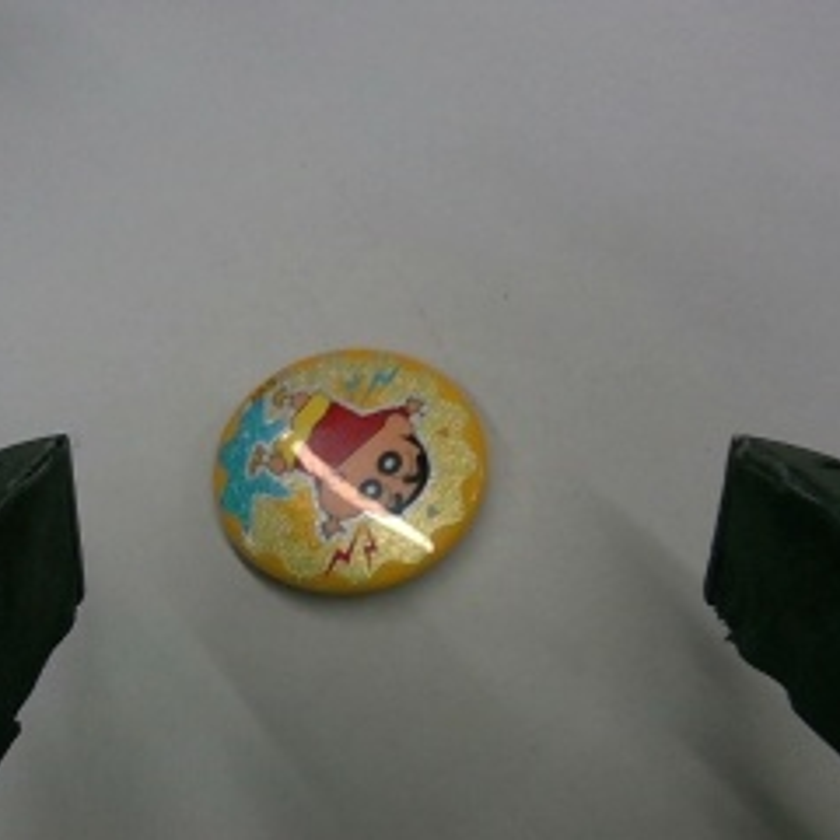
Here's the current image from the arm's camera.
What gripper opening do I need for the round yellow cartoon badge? About 4.2 centimetres.
